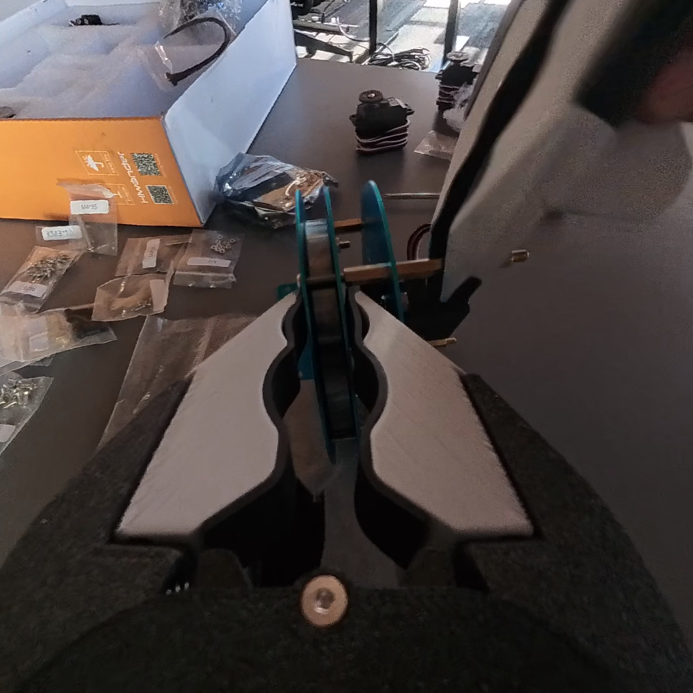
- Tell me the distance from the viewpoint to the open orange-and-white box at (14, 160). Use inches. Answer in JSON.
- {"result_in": 11.5}
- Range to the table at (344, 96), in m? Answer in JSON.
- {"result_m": 0.451}
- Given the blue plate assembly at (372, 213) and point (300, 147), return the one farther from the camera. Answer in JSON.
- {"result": "point (300, 147)"}
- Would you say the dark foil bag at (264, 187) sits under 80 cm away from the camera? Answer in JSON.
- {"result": true}
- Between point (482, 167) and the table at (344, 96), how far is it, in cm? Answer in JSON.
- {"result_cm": 40.1}
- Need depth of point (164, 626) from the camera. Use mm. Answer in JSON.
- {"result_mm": 49}
